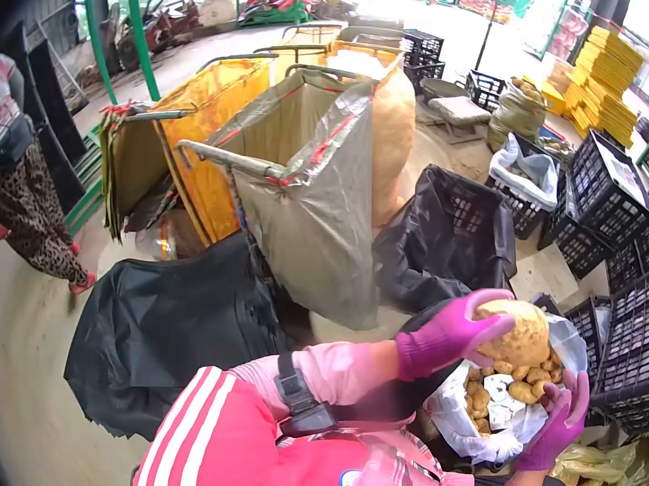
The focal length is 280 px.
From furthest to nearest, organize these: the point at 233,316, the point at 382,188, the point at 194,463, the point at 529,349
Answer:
the point at 382,188
the point at 233,316
the point at 529,349
the point at 194,463

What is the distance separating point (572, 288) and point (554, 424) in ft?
3.58

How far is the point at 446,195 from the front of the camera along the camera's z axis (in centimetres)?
103.1

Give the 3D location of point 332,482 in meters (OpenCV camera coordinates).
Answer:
(-0.004, 0.201, 0.174)

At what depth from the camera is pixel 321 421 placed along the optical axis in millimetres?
279

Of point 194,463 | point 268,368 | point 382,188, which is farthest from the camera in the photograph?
point 382,188

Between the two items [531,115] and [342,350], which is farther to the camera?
[531,115]

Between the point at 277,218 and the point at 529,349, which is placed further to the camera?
the point at 277,218

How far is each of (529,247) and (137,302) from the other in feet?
5.28

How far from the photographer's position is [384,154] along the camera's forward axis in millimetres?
695

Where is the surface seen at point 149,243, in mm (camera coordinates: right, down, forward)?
(-657, -7, 902)

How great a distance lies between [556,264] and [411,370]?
119.6cm

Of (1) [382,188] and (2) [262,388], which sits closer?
(2) [262,388]

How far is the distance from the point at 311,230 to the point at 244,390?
10.50 inches

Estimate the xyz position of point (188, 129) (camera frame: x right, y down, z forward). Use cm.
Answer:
(-29.5, -23.9, 51.3)

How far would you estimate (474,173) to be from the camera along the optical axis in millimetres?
1387

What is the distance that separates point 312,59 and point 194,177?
2.470 feet

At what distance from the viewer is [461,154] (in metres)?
1.53

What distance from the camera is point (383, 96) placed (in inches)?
23.43

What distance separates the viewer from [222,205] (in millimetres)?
709

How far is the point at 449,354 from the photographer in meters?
0.26

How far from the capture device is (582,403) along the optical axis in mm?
210

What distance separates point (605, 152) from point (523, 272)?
2.400ft
